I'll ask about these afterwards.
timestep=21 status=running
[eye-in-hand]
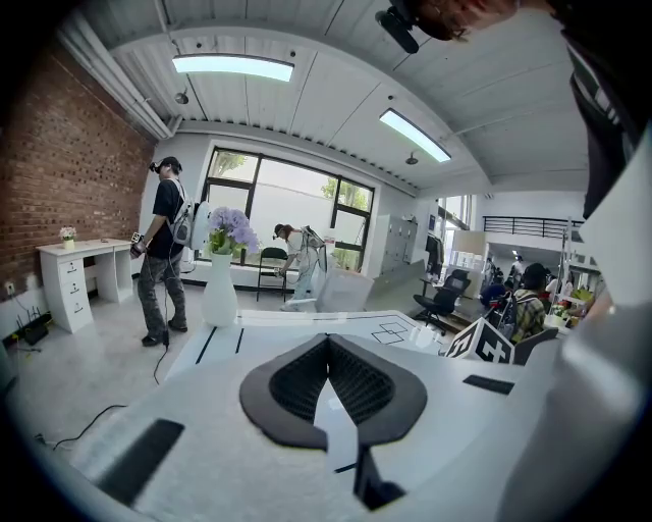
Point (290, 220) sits 2.96 m from the camera.
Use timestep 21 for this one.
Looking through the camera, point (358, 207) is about 3.44 m away.
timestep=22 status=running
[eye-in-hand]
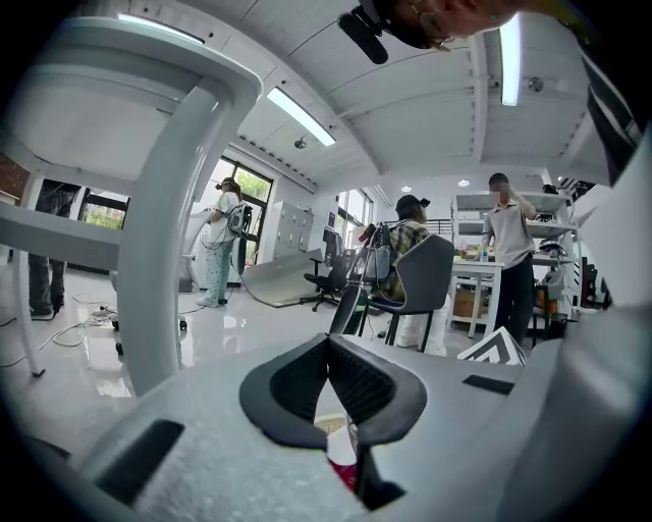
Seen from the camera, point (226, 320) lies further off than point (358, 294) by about 0.36 m.
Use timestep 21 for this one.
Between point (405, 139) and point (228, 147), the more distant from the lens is point (228, 147).
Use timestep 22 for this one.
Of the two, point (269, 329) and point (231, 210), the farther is point (231, 210).
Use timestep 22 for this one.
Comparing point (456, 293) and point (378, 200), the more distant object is point (378, 200).
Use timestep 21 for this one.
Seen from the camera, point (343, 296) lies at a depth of 1.18 m.
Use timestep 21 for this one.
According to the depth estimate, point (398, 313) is 0.67 m from the camera.
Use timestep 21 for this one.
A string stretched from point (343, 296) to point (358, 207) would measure 2.78 m.
